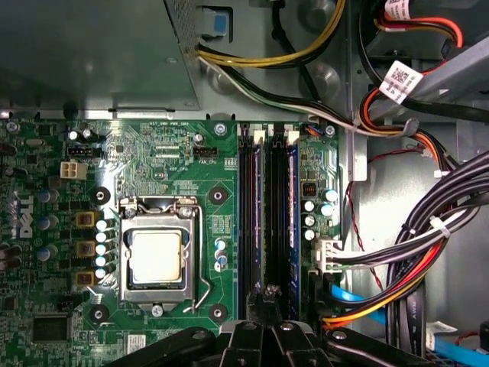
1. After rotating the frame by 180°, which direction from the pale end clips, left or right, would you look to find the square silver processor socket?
Right
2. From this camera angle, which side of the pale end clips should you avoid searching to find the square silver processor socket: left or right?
Right
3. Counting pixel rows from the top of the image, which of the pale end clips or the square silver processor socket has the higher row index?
The square silver processor socket
